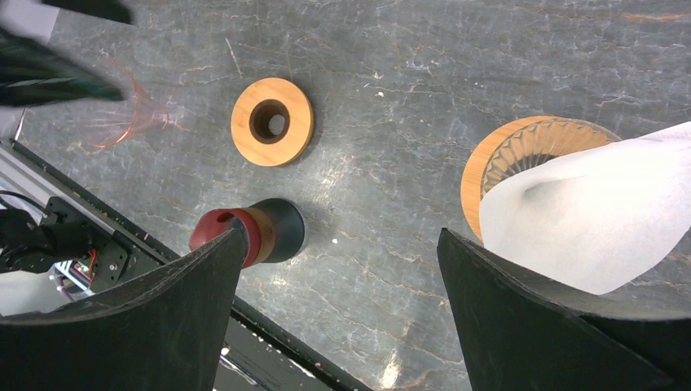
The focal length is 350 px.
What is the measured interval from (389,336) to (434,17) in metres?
0.413

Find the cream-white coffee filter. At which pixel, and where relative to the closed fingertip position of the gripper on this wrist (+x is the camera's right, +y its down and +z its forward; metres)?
(595, 208), offset (0.136, -0.011, 0.036)

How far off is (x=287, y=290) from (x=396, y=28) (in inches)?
15.11

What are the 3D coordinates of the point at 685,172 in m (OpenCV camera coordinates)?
(0.173, -0.012, 0.176)

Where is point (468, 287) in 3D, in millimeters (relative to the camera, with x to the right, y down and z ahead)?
(41, 30, 115)

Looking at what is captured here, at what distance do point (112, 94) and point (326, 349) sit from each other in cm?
39.3

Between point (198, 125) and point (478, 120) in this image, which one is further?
point (198, 125)

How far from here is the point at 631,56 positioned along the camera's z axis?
0.381m

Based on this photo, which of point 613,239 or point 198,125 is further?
point 198,125

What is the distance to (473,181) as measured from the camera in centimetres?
29.2

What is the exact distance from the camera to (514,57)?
41.4cm

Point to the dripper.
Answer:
(499,155)

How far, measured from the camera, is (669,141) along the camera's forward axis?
17.6cm

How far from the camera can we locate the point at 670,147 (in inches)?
6.88

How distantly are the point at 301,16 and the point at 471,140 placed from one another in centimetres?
29.0

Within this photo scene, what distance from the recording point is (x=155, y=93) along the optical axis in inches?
22.13

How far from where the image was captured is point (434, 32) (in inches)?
17.30

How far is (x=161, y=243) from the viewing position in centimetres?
56.4

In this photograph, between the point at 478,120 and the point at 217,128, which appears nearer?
the point at 478,120
